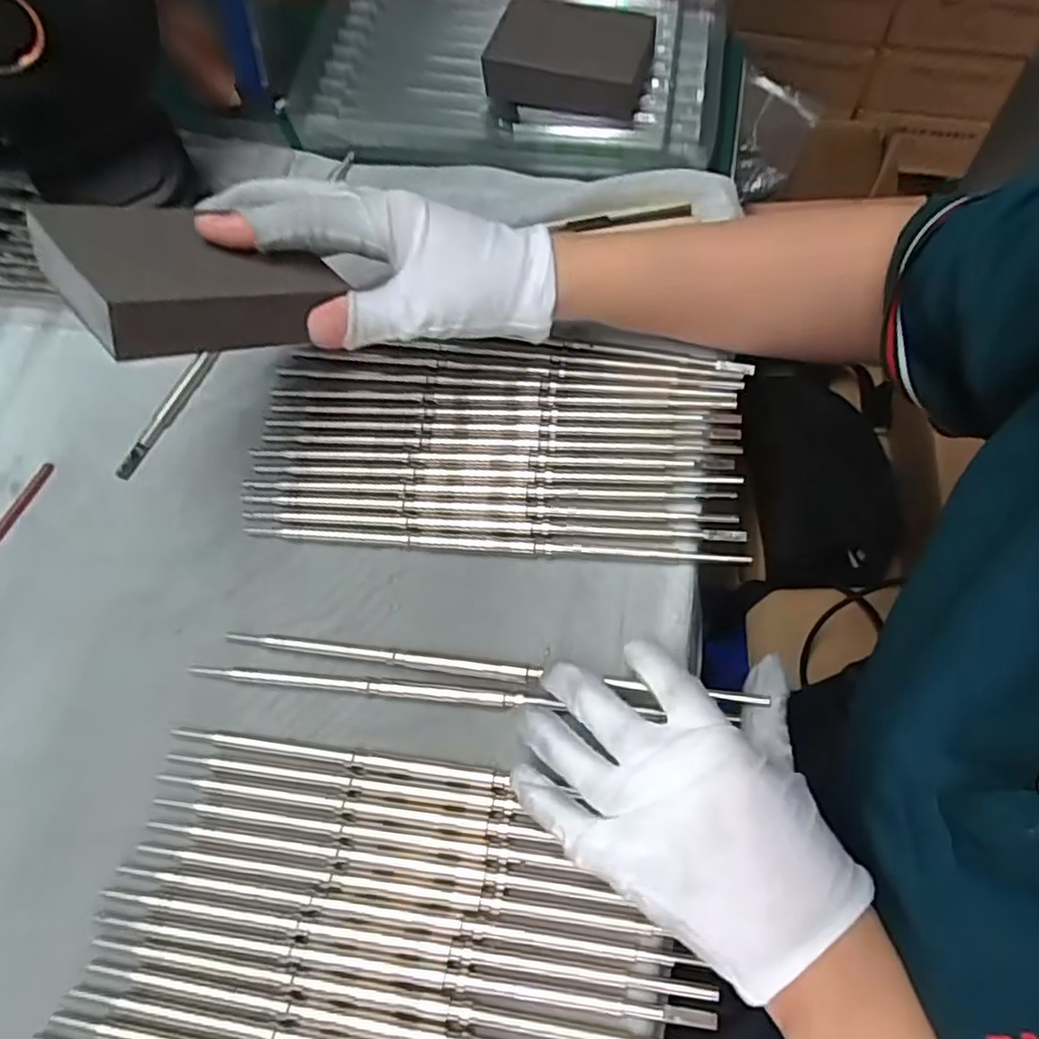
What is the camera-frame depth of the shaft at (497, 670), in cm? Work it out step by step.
Opposite edges: (228, 640), (769, 701)
Actual size across the view ≈ 26.2 cm
Apparent size = √((769 − 228)² + (701 − 640)²) = 544 px
Focal length ≈ 680 px
Distance = focal length × actual size ÷ apparent size = 680 × 26.2 ÷ 544 = 32.8 cm
